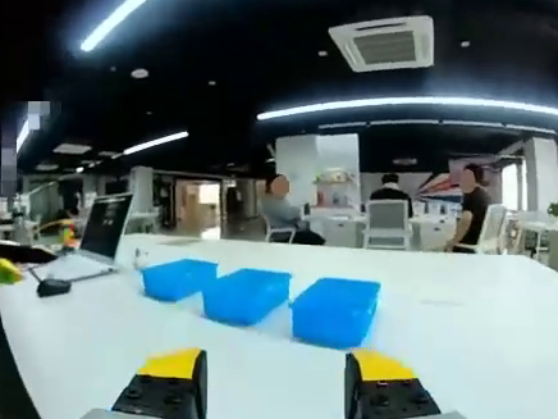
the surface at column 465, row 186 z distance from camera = 1870 millimetres
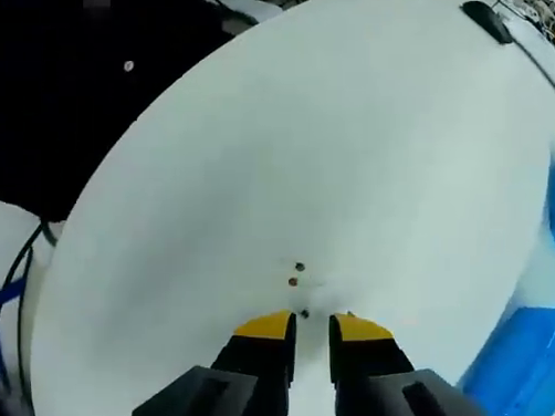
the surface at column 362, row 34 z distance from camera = 161 millimetres
